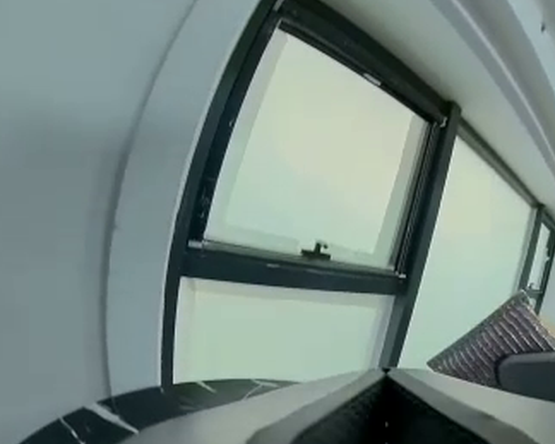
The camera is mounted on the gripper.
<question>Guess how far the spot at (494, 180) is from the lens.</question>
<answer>Approximately 128.2 centimetres</answer>
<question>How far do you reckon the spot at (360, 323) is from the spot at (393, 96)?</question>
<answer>Approximately 95.9 centimetres</answer>
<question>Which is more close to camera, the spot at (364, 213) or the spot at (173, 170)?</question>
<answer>The spot at (173, 170)</answer>
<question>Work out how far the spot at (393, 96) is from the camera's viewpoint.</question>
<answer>Approximately 90.2 centimetres</answer>
